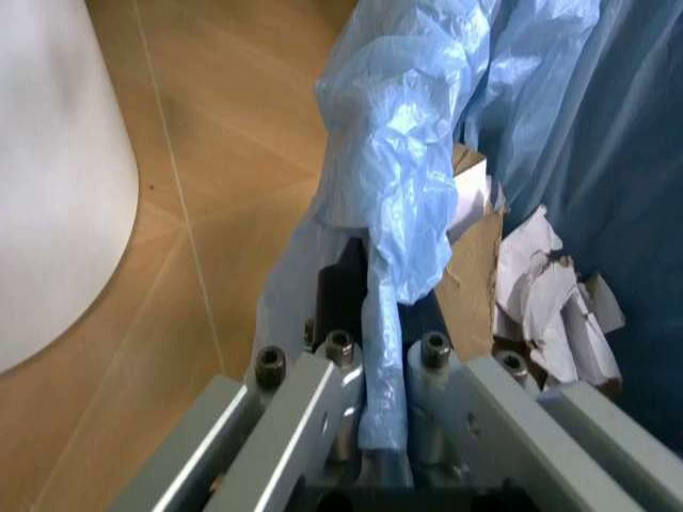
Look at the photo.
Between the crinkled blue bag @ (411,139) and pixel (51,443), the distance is 17 inches.
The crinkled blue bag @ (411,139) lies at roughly 4 inches from the camera.
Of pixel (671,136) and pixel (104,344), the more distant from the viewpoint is pixel (104,344).
